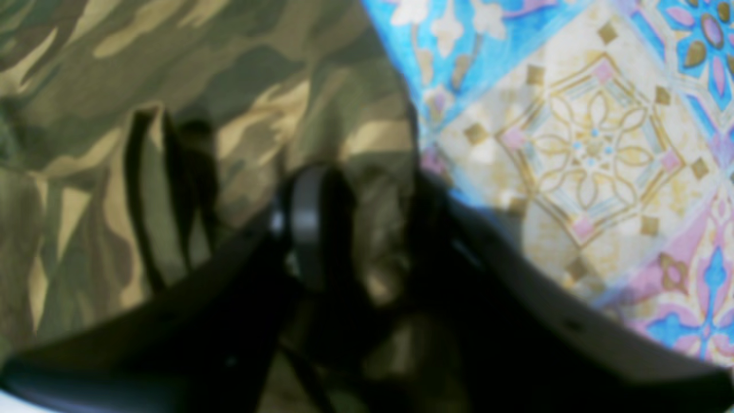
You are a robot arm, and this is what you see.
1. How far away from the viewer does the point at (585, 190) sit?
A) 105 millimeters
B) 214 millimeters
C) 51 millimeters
A) 105 millimeters
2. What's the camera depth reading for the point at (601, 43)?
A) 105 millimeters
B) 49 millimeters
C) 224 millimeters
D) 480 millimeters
A) 105 millimeters
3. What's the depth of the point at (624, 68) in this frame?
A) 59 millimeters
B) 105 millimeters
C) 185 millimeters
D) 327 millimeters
B) 105 millimeters
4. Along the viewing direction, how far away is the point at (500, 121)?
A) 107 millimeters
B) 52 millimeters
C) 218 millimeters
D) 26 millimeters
A) 107 millimeters
